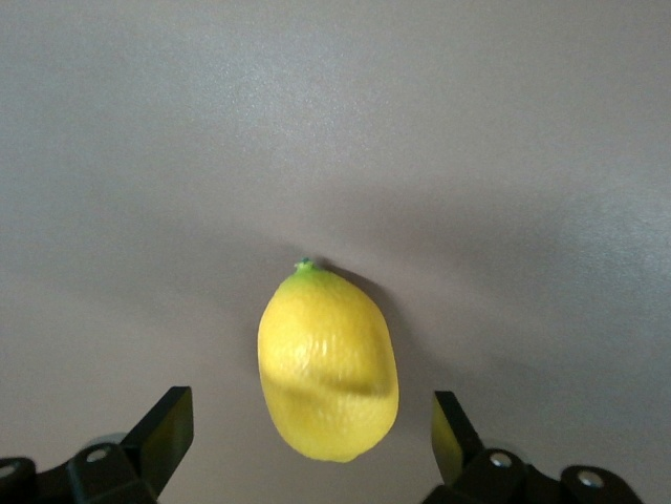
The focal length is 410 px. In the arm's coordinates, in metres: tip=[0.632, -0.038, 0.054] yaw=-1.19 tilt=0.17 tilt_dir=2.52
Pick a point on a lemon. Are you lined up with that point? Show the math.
Lemon: pixel (328, 361)
Where the gripper would land: (313, 410)
Gap right in the image ≈ 0.008 m
Gap up in the image ≈ 0.022 m
Image right, in the arm's axes = (cos(yaw), sin(yaw)) = (cos(-1.19), sin(-1.19)) = (0.372, -0.928)
Image up, in the arm's axes = (-sin(yaw), cos(yaw)) = (0.928, 0.372)
Move = gap right · image right + gap up · image up = 0.008 · (0.372, -0.928) + 0.022 · (0.928, 0.372) = (0.023, 0.001) m
New position = tip + move = (0.632, -0.038) + (0.023, 0.001) = (0.655, -0.037) m
Length of the move = √(0.023² + 0.001²) = 0.023 m
Lined up (within 0.02 m)? 0.023 ≥ 0.02, so no
